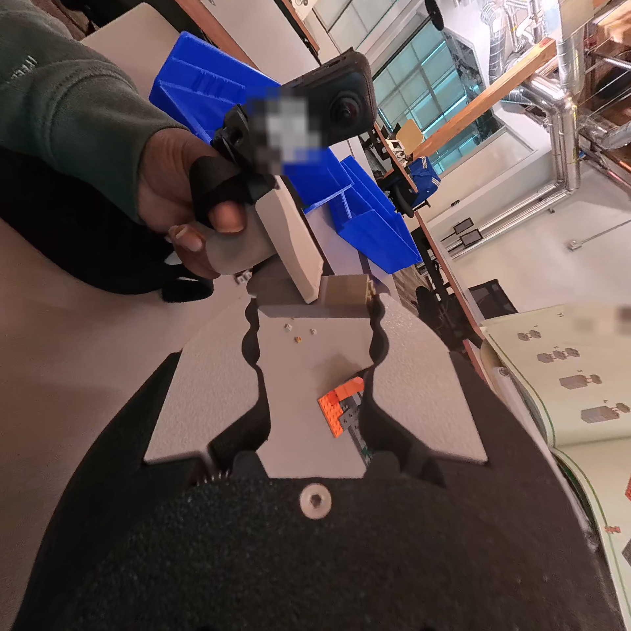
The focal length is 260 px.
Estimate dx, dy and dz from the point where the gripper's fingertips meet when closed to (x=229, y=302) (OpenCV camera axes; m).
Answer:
(-0.094, -0.005, 0.144)

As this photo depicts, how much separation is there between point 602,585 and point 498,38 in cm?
611.2

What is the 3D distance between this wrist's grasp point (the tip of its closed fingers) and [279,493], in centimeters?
10.3

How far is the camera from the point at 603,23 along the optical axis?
114.78 inches

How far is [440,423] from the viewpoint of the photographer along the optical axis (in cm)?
6.8

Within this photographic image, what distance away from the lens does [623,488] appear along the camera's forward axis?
28.1 cm

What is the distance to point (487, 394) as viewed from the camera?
2.96 inches

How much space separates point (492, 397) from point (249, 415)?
0.07 m

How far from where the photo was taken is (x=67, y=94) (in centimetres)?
16.5

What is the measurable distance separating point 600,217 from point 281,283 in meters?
5.73

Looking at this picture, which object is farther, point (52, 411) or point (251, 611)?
point (52, 411)

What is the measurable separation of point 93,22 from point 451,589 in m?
1.46

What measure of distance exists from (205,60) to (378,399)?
0.43 m

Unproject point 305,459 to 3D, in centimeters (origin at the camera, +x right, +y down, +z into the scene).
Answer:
(-1.0, 14.6, 26.8)

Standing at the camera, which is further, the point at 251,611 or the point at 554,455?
the point at 554,455

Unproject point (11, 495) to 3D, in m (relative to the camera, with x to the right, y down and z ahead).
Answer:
(-0.147, 0.087, 0.128)

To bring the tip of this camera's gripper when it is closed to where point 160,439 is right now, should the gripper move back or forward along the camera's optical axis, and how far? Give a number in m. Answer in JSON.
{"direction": "back", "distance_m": 0.080}

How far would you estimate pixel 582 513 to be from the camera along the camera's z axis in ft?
0.97

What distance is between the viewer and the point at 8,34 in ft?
0.51

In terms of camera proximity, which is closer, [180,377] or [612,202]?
[180,377]

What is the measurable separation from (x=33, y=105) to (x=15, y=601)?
0.862 feet

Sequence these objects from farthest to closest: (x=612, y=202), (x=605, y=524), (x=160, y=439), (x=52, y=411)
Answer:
(x=612, y=202), (x=605, y=524), (x=52, y=411), (x=160, y=439)

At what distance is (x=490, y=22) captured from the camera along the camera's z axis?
3.86 meters

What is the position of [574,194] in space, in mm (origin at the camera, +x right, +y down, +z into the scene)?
(4065, -1902, 4159)

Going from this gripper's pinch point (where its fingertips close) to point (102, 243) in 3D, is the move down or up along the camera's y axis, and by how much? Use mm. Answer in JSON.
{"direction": "up", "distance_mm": 45}

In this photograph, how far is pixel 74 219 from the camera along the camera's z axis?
190 mm

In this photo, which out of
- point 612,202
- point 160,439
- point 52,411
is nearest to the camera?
point 160,439
